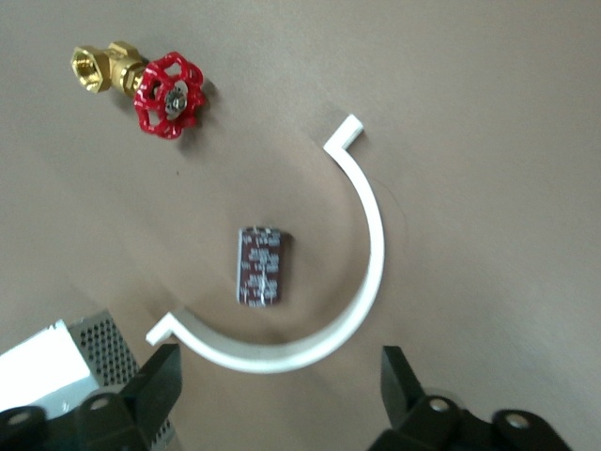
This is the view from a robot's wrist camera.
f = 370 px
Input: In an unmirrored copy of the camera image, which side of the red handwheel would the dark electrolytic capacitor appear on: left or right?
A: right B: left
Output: A
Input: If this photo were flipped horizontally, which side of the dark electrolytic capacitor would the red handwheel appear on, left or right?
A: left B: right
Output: B
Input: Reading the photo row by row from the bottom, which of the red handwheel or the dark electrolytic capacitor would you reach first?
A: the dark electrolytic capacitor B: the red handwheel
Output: A
